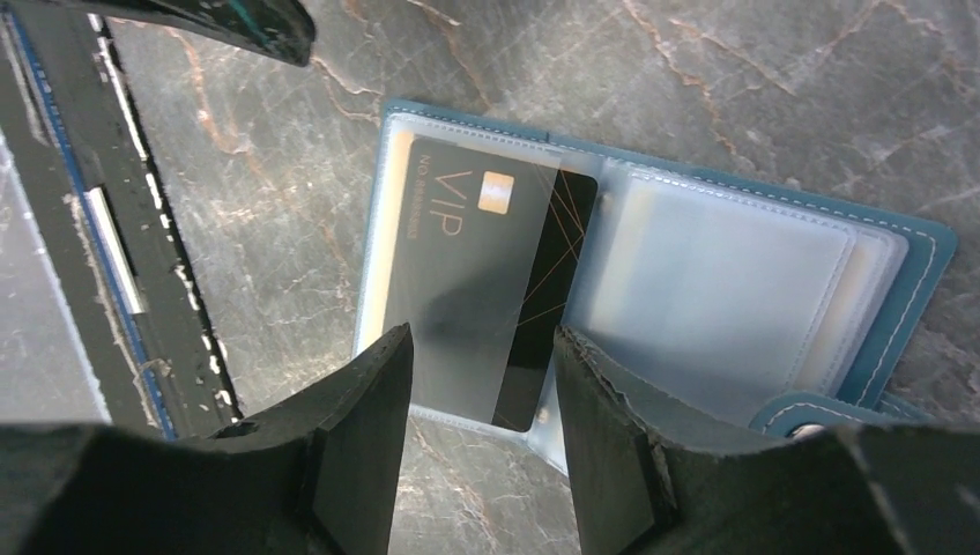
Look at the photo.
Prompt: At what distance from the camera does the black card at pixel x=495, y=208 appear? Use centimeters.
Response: 14.7 centimeters.

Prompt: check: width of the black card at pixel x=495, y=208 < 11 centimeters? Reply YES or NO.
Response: YES.

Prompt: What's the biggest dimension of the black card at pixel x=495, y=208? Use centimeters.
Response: 8.7 centimeters.

